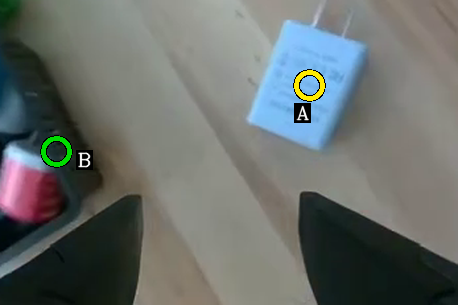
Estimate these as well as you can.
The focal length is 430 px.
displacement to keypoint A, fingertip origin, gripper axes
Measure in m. Right 0.04 metres, up 0.01 metres and forward 0.07 metres.
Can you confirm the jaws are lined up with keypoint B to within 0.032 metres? No.
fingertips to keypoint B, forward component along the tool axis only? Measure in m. 0.07 metres.
